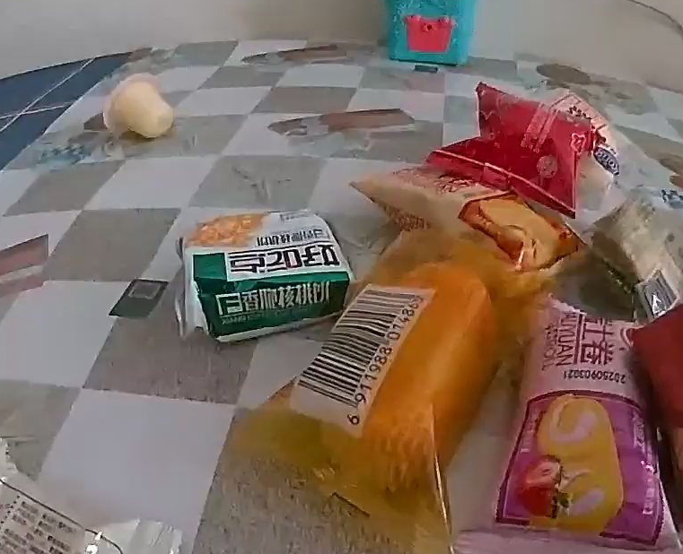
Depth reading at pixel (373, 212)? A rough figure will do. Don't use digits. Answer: twenty-eight centimetres
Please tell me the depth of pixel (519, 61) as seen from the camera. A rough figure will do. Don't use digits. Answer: fifty centimetres
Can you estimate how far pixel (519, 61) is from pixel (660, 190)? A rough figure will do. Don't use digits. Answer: twenty-four centimetres
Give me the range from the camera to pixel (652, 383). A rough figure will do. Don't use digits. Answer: fifteen centimetres
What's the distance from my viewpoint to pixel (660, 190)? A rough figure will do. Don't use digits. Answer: thirty-two centimetres
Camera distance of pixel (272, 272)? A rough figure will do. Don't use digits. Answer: twenty centimetres
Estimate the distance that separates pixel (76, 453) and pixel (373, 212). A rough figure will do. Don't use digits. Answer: eighteen centimetres
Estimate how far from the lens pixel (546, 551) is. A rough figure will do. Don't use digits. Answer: thirteen centimetres
